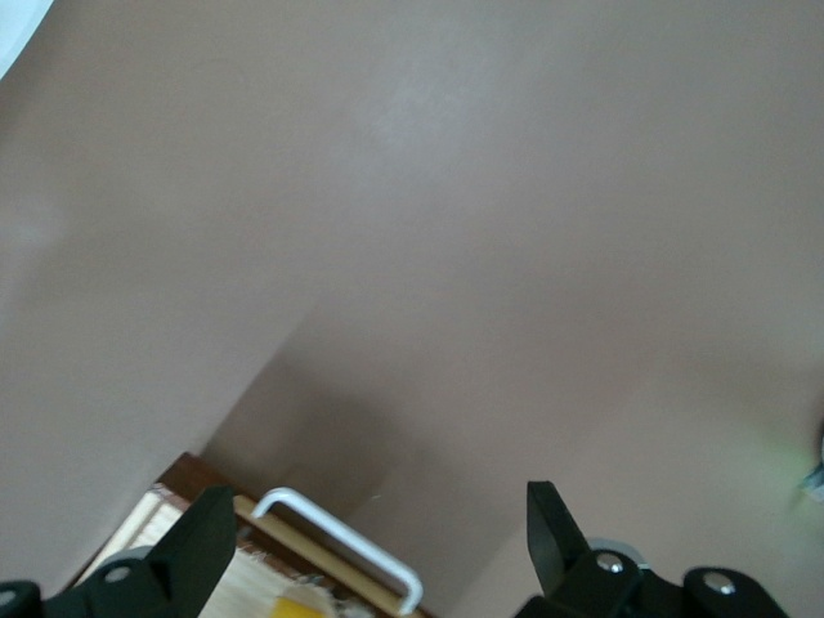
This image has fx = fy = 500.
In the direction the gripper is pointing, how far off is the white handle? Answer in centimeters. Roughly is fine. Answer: 26 cm.
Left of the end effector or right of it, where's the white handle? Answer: Left.
